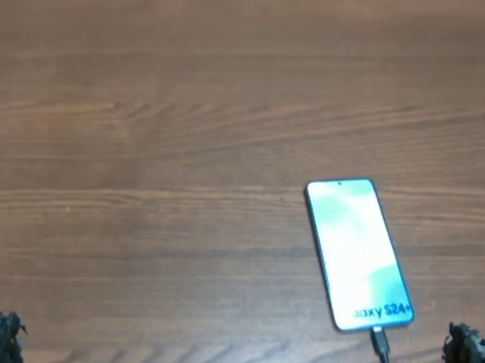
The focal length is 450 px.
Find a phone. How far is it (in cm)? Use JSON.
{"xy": [368, 295], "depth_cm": 41.4}
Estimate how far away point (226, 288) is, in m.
0.413
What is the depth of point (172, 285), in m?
0.411
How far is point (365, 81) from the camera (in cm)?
57.4
